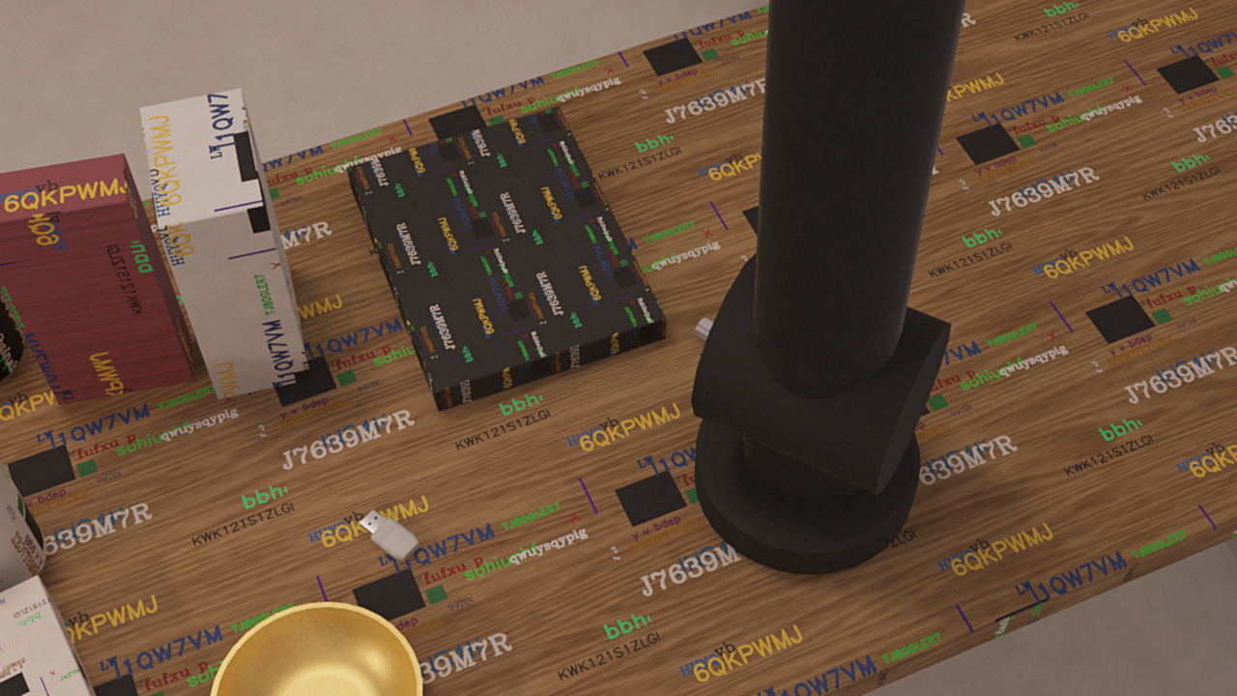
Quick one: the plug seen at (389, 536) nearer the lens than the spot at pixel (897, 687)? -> yep
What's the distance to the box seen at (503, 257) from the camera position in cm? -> approximately 112.7cm
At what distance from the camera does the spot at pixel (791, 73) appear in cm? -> approximately 70.3cm
